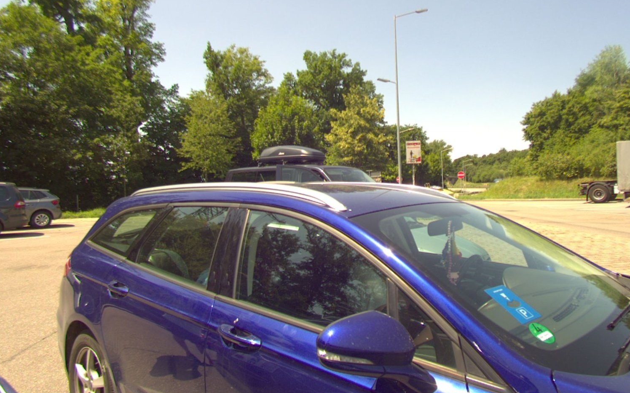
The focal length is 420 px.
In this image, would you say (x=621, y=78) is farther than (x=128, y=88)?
Yes

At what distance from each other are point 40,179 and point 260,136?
1546 cm

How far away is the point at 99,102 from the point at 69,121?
102 inches

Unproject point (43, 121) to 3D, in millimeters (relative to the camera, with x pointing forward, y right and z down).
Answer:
(26578, -16659, -4503)

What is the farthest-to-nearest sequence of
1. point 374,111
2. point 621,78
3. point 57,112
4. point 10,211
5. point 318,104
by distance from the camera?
1. point 318,104
2. point 621,78
3. point 57,112
4. point 374,111
5. point 10,211

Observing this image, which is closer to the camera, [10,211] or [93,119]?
[10,211]

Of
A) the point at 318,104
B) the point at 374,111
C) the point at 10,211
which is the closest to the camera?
the point at 10,211

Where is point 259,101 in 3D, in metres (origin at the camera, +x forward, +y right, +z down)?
(50.87, -6.68, -11.18)

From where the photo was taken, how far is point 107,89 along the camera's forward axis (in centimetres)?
3269

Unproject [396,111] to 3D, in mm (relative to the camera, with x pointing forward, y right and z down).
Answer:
(26759, 5296, -5356)

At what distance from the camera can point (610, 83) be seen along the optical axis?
1610 inches

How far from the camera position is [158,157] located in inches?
1639

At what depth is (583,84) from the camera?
47783 millimetres

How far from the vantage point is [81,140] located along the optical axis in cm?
2556

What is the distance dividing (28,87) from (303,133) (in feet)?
61.3

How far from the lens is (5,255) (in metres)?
9.96

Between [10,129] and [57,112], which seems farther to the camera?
[57,112]

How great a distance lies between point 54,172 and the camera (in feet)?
91.4

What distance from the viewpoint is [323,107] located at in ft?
241

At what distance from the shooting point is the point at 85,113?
87.7 feet

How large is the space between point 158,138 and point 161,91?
7.88m

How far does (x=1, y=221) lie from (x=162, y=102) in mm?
29724

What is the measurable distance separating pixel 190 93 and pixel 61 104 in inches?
897
